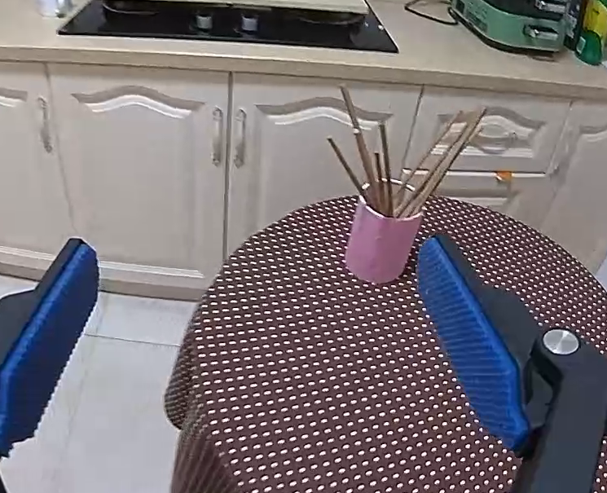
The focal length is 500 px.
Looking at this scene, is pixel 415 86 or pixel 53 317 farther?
pixel 415 86

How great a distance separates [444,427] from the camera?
1.600 feet

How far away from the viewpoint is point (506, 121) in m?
1.062

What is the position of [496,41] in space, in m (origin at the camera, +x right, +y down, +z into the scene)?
(0.478, -0.466, 1.076)

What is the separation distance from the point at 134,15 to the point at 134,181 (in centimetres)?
38.7

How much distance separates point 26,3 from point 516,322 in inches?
52.92

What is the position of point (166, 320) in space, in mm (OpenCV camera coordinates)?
(-374, 220, 1372)

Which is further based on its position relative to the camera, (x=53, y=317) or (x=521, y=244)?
(x=521, y=244)

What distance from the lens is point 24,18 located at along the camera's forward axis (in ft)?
3.160

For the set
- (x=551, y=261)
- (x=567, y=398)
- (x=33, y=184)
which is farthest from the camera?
(x=33, y=184)

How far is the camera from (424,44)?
41.81 inches

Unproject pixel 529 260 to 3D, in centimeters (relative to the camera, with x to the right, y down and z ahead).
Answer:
(32.8, 3.6, 68.8)

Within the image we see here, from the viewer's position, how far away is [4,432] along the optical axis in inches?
2.68

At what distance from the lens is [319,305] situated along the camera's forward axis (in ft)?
1.965

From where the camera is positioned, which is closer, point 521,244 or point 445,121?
point 521,244

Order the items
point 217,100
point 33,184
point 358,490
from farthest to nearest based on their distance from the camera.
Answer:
1. point 33,184
2. point 217,100
3. point 358,490

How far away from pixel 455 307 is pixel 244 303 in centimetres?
49.1

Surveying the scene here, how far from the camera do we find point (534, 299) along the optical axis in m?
0.633

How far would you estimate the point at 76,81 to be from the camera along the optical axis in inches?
36.29

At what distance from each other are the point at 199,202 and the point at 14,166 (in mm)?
468

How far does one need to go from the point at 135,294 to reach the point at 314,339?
0.976 meters

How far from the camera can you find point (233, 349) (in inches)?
21.22

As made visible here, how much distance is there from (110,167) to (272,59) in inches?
18.00
